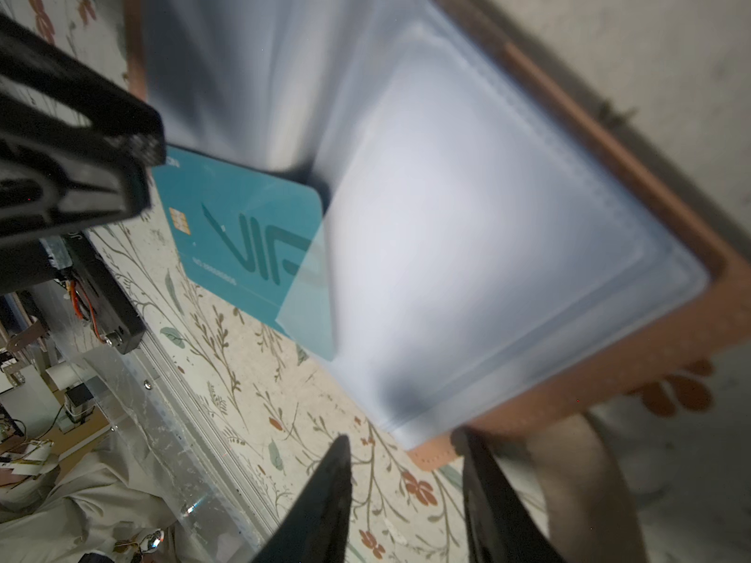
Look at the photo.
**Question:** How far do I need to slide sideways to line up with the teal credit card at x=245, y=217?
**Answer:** 2.2 inches left

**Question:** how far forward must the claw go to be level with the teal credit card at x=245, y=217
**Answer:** 1.6 inches

